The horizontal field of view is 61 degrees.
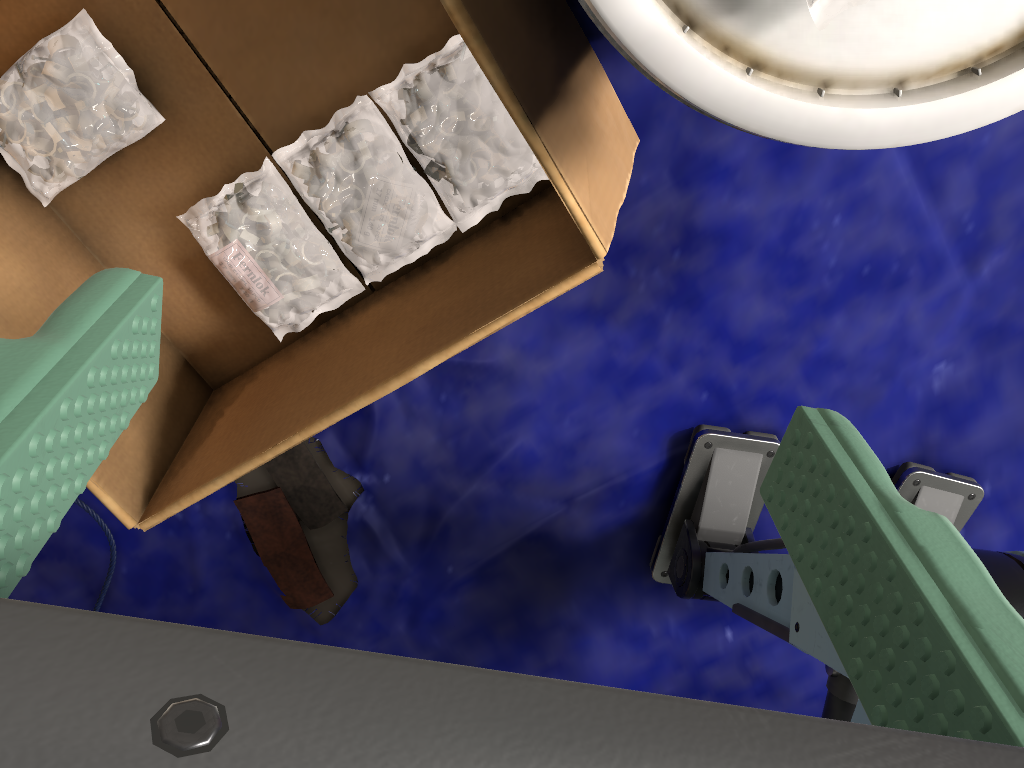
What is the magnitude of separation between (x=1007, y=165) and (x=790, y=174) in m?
0.192

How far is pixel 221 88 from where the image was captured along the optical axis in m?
0.703

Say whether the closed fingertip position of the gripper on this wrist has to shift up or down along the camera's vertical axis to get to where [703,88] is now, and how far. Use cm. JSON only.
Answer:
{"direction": "up", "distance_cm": 12.6}

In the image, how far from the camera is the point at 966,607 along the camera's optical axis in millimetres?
110

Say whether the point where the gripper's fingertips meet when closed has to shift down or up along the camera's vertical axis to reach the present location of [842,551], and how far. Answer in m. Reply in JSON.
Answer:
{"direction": "down", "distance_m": 0.024}

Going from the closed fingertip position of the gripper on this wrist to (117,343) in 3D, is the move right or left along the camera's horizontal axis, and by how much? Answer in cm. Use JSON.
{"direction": "left", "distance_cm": 5.1}

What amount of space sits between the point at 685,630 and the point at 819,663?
0.179m

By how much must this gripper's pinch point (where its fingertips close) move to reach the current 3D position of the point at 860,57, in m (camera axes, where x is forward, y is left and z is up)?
(0.218, -0.155, 0.142)

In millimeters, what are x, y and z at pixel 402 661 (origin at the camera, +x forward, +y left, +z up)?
(64, 8, -21)

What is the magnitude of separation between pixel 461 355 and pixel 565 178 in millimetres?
317

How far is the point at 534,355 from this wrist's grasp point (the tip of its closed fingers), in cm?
68.2

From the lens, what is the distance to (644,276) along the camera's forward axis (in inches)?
31.41

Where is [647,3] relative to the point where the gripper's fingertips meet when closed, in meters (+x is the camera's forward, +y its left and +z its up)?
(0.195, -0.059, 0.155)

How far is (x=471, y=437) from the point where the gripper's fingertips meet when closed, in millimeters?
727

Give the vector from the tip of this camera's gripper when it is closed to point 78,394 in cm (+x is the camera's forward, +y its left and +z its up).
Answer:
(-4.1, 5.1, 0.0)

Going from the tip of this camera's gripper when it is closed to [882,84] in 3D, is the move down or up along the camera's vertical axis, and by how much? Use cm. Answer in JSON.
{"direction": "up", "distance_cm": 13.3}

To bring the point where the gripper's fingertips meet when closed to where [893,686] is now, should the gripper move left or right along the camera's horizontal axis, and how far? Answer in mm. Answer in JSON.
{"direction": "right", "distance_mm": 55}

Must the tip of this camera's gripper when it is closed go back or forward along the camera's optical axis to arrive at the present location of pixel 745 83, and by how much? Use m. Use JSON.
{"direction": "forward", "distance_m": 0.211}

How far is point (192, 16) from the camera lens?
0.675 m

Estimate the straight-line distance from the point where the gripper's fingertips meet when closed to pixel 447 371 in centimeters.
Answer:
68.8
